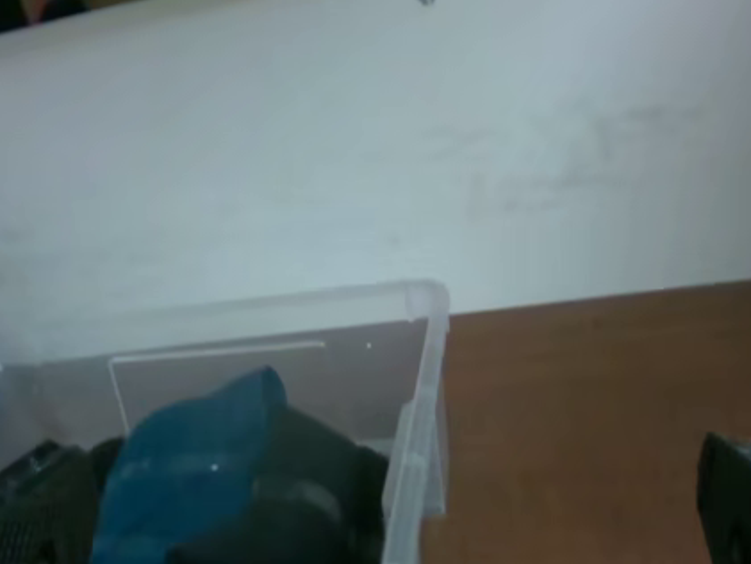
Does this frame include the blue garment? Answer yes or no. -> yes
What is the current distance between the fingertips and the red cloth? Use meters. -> The camera can't see the red cloth from here.
